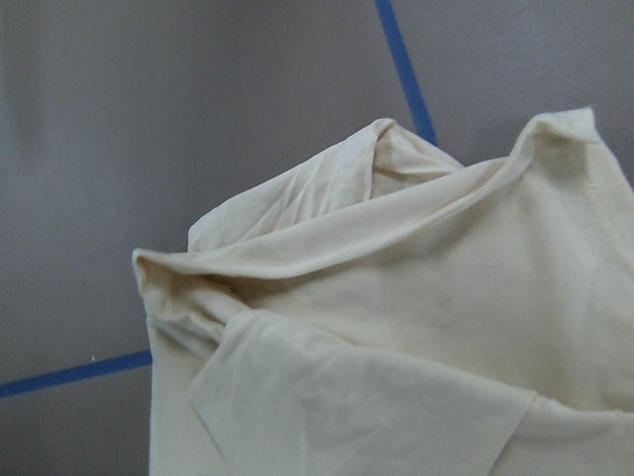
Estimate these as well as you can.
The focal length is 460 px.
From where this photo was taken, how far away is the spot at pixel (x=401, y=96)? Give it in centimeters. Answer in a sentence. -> The distance between the lens and the spot at pixel (x=401, y=96) is 29.4 centimeters.
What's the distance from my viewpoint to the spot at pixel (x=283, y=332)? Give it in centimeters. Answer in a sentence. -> The range from the camera to the spot at pixel (x=283, y=332) is 23.2 centimeters.
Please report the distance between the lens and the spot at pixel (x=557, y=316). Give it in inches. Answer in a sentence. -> The estimated depth of the spot at pixel (x=557, y=316) from the camera is 9.0 inches.
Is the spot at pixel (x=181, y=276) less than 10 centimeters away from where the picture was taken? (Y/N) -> N
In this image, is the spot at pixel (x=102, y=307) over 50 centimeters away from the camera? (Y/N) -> N
